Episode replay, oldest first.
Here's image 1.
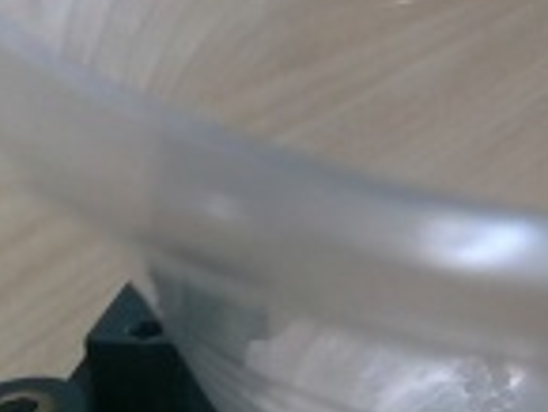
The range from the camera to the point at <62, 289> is 16.7 centimetres.
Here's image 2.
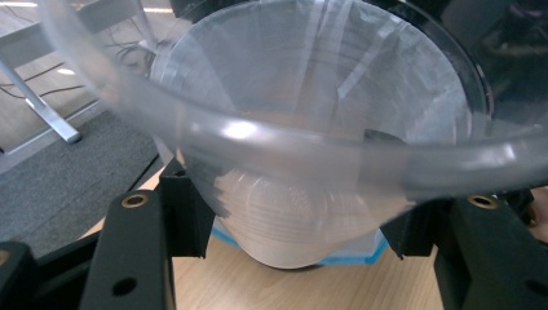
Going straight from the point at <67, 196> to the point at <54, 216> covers 9.3 centimetres.
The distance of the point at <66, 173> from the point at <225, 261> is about 126.3 centimetres.
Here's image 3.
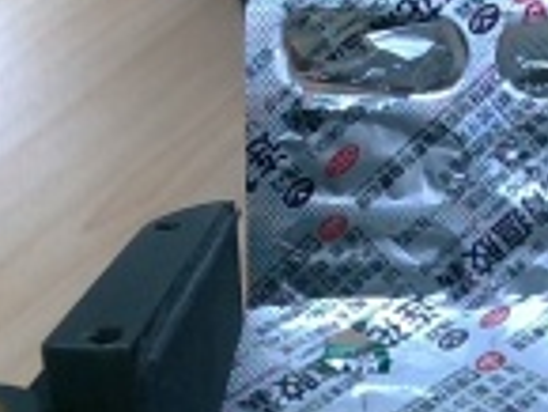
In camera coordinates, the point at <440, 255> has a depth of 12.3 centimetres.
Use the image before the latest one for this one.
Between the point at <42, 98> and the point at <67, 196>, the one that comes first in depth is the point at <67, 196>.
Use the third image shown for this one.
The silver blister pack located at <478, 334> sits 11.6 centimetres from the camera.
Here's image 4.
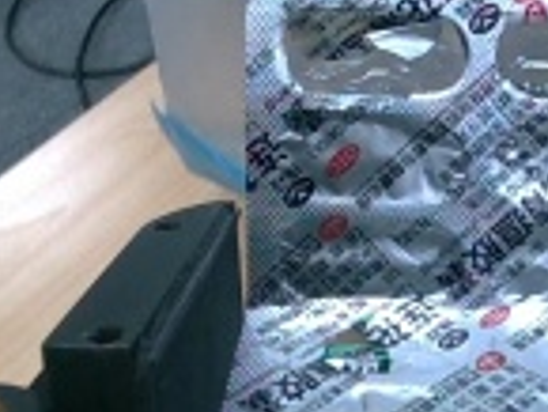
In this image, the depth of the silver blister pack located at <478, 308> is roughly 12.3 centimetres.
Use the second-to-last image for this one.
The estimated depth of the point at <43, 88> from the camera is 32.6 centimetres.
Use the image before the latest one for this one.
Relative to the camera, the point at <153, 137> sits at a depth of 30.5 centimetres.
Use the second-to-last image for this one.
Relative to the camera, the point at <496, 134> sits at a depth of 11.8 centimetres.
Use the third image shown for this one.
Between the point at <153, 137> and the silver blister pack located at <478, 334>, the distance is 20.7 centimetres.
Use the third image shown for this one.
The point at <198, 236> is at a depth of 10.1 centimetres.
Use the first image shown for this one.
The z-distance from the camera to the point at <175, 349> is 8.2 centimetres.
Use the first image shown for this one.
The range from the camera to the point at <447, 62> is 19.4 centimetres.
